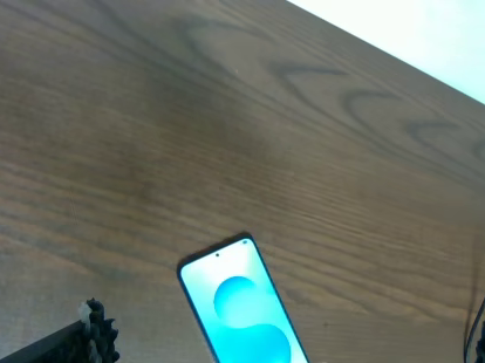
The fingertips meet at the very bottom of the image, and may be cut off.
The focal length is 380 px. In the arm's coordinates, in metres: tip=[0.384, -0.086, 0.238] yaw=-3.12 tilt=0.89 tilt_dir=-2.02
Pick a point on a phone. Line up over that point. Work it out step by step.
Phone: pixel (221, 273)
Where the gripper would land: (142, 335)
Error right in the picture ≈ 0.057 m
Error up in the picture ≈ 0.053 m
Picture right, in the arm's axes = (cos(yaw), sin(yaw)) = (cos(-3.12), sin(-3.12)) = (-1.000, -0.022)
Picture up, in the arm's axes = (-sin(yaw), cos(yaw)) = (0.022, -1.000)
Move = error right × picture right + error up × picture up = 0.057 × (-1.000, -0.022) + 0.053 × (0.022, -1.000) = (-0.056, -0.054) m
Goal = tip + move = (0.384, -0.086) + (-0.056, -0.054) = (0.328, -0.140) m
Length of the move = √((-0.056)² + (-0.054)²) = 0.078 m
Lined up to begin with (within 0.02 m)? 0.078 ≥ 0.02, so no
